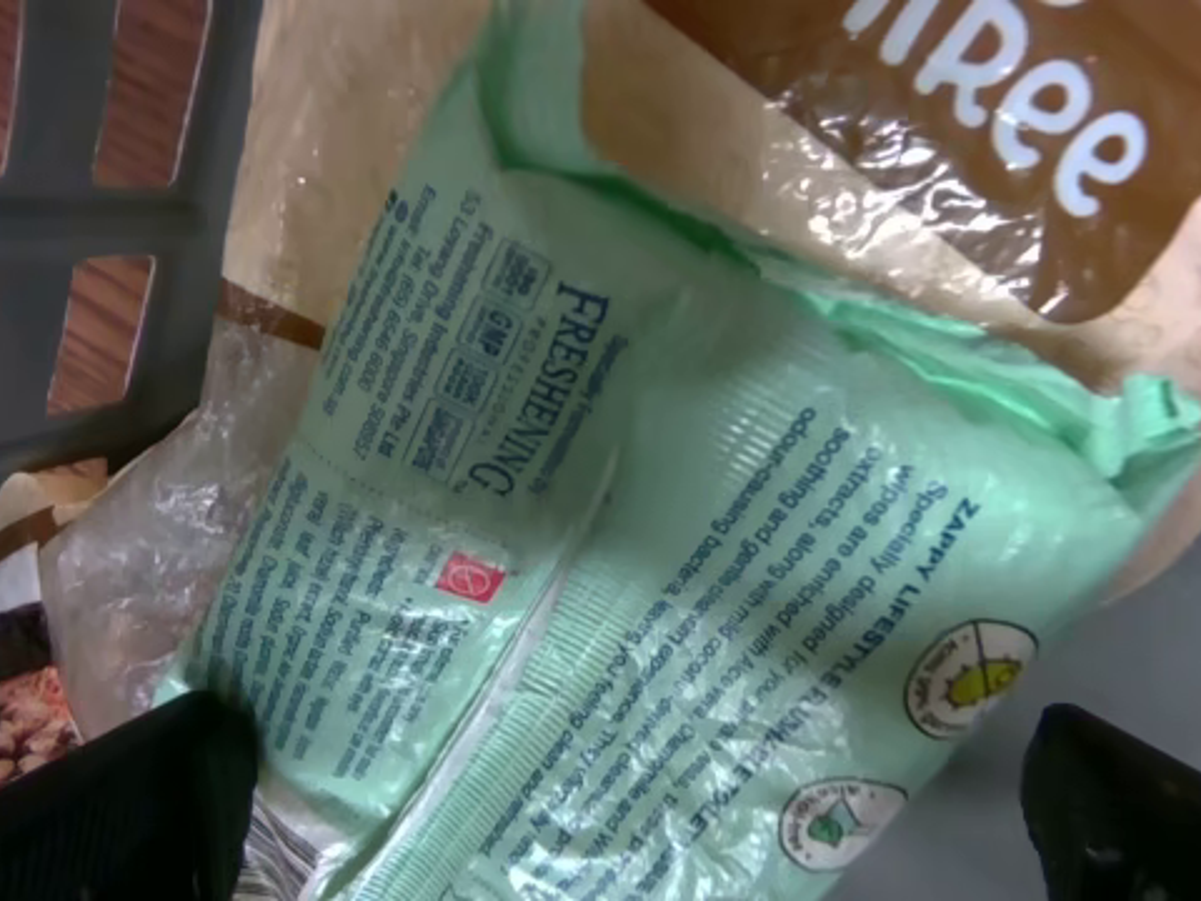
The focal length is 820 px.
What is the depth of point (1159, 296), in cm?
7.9
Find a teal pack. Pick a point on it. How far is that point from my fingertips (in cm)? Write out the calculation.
Where the fingertips would meet: pixel (623, 740), depth: about 9.5 cm
Teal pack: pixel (659, 461), depth: about 6.6 cm
Ahead = object depth - fingertip depth = 6.6 - 9.5 = -2.9 cm
Right of the fingertips: about 0.3 cm
Down from the fingertips: about -3.3 cm
Straight-line distance = sqrt(ahead^2 + right^2 + down^2) = sqrt((-2.9)^2 + 0.3^2 + (-3.3)^2) = 4.4 cm
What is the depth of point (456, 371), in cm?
6.6
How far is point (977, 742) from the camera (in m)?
0.13
